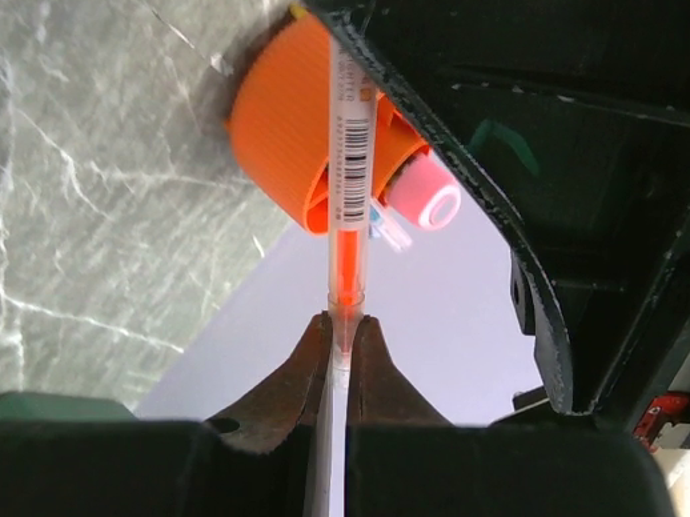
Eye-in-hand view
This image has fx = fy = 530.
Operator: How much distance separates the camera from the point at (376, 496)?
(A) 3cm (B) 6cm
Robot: (A)
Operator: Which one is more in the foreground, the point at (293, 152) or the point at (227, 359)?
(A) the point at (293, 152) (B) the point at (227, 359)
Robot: (A)
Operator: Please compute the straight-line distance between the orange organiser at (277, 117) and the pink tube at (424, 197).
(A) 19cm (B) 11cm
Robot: (B)
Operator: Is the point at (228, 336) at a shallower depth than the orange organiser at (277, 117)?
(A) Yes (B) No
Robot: (B)
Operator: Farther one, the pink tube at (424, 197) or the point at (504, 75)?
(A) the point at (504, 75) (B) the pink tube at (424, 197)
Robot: (B)
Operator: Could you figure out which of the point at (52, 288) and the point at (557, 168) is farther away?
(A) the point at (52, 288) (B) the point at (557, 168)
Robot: (A)
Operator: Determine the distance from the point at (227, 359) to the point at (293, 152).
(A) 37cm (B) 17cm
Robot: (A)
